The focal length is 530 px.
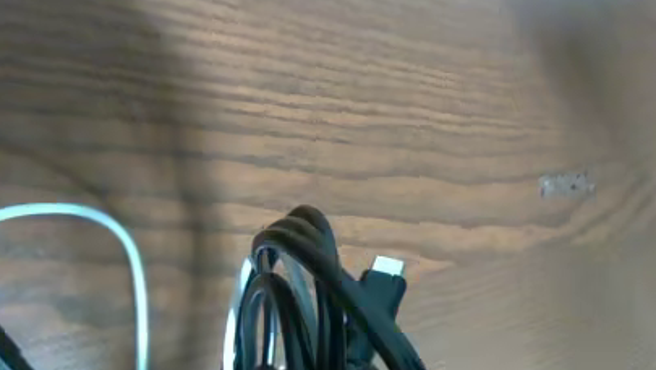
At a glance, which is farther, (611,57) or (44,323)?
(611,57)

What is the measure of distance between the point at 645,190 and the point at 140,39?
46.6 cm

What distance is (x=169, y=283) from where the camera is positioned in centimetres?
19.7

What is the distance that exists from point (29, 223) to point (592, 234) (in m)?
0.391

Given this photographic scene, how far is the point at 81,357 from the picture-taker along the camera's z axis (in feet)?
0.576

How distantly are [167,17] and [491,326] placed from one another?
0.826ft

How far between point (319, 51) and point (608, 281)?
1.054ft

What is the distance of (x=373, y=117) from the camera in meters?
0.273

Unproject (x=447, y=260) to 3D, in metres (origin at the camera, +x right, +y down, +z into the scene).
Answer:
(0.068, 0.043, 0.302)

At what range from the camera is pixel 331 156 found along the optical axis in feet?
0.831

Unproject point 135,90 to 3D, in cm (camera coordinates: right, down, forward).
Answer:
(-7.2, -3.5, 19.6)

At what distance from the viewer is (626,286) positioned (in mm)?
447

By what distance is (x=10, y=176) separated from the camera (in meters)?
0.168

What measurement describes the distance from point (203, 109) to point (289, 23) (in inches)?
2.45

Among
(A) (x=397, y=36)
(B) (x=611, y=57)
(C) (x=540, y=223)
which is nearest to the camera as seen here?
(A) (x=397, y=36)

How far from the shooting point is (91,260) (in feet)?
0.594

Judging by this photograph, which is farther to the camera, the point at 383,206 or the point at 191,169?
the point at 383,206

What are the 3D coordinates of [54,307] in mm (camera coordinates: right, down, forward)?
(-92, 41, 172)

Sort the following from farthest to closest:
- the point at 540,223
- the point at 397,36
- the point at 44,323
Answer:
the point at 540,223, the point at 397,36, the point at 44,323

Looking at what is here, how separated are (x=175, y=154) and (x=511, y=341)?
24.7cm

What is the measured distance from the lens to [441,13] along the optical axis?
315mm

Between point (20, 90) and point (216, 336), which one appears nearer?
point (20, 90)

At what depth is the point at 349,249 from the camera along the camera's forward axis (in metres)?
0.256
